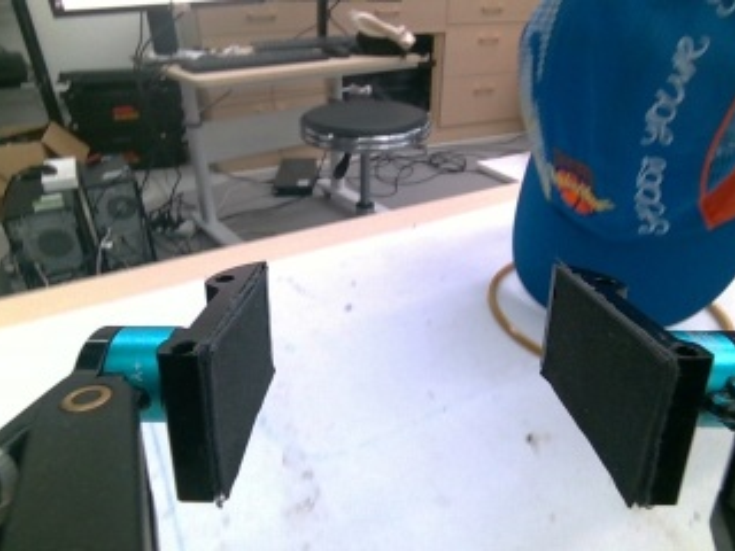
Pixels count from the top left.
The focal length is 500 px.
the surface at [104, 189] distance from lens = 1.46m
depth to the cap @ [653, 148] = 0.24m
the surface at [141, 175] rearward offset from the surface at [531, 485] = 2.34m
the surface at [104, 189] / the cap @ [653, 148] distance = 1.54m
